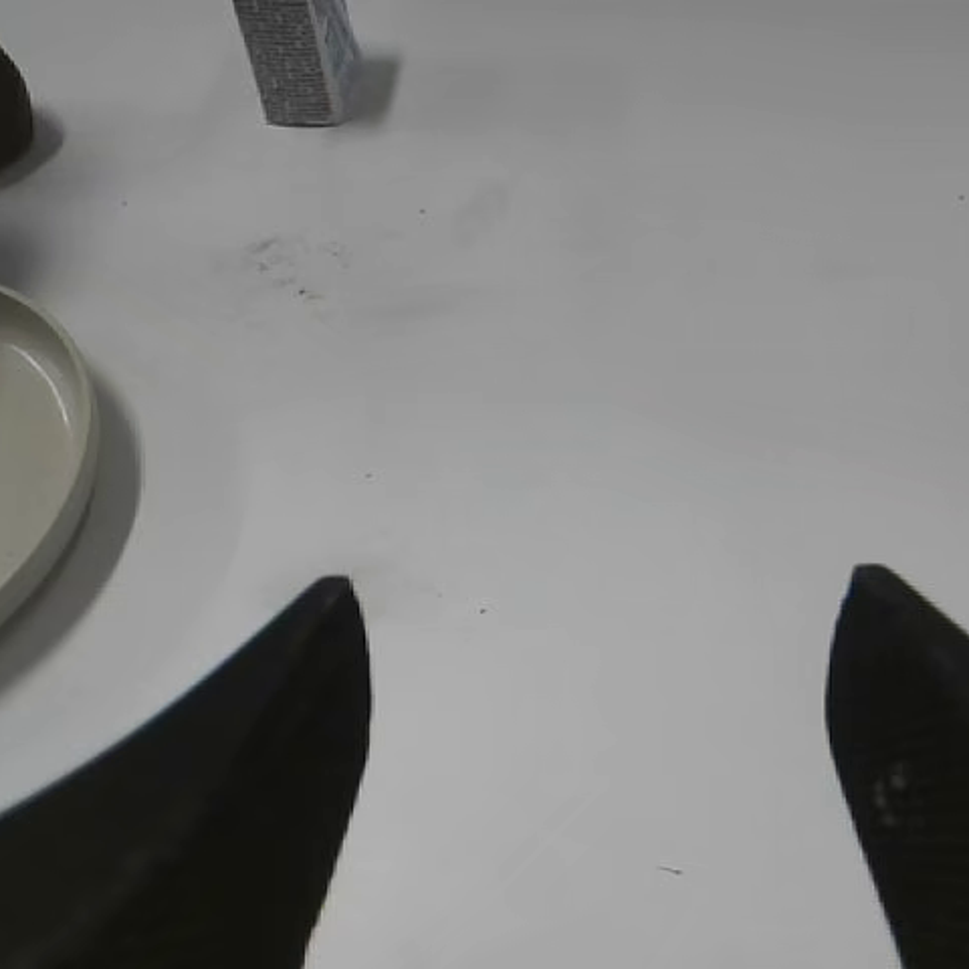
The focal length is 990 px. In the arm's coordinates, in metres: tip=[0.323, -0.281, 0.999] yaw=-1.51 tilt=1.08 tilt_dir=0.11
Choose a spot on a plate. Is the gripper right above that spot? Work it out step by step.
Plate: at (17, 463)
Going straight down, the gripper lands: below the picture
Error right in the picture ≈ -0.261 m
Error up in the picture ≈ 0.201 m
Picture right, in the arm's axes = (cos(yaw), sin(yaw)) = (cos(-1.51), sin(-1.51)) = (0.061, -0.998)
Picture up, in the arm's axes = (-sin(yaw), cos(yaw)) = (0.998, 0.061)
Move = error right × picture right + error up × picture up = -0.261 × (0.061, -0.998) + 0.201 × (0.998, 0.061) = (0.185, 0.273) m
New position = tip + move = (0.323, -0.281) + (0.185, 0.273) = (0.508, -0.008) m
Distance to move = √(0.185² + 0.273²) = 0.330 m
Lined up (within 0.02 m)? 0.330 ≥ 0.02, so no
